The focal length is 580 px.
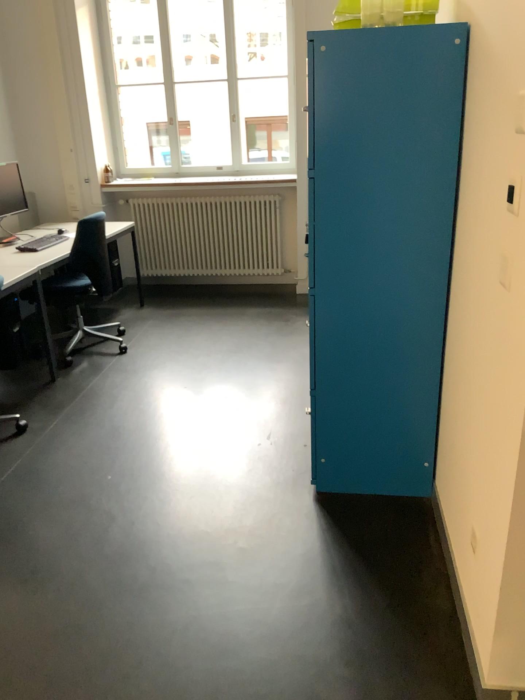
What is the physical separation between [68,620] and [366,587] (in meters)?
0.98

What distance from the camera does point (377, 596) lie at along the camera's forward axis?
6.33 ft

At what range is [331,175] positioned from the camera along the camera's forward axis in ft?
6.59

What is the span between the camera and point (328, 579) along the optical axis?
201cm

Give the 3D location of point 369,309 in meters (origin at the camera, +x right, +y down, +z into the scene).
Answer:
(0.40, -0.12, 2.17)

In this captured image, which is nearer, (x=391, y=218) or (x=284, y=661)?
(x=284, y=661)

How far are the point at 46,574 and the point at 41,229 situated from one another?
3200mm

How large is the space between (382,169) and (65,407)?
2260 millimetres

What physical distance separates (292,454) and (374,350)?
2.69ft

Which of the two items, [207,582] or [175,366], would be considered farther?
[175,366]

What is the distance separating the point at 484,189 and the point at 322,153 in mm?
603

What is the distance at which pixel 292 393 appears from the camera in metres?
3.42

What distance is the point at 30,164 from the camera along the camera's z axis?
4.86 m

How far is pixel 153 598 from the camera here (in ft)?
6.42

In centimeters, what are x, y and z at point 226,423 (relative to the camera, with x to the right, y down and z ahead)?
(-18, 43, 310)

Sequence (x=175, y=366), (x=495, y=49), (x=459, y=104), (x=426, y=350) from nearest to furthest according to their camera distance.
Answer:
1. (x=495, y=49)
2. (x=459, y=104)
3. (x=426, y=350)
4. (x=175, y=366)

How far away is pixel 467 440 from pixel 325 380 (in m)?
0.66

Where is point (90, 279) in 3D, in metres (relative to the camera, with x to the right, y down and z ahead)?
(-1.36, -0.50, 4.64)

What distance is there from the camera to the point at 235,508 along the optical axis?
2406 mm

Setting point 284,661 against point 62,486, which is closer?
point 284,661

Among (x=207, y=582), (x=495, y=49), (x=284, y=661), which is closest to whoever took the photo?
(x=495, y=49)

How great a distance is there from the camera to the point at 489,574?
4.90 feet

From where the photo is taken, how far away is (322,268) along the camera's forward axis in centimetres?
213
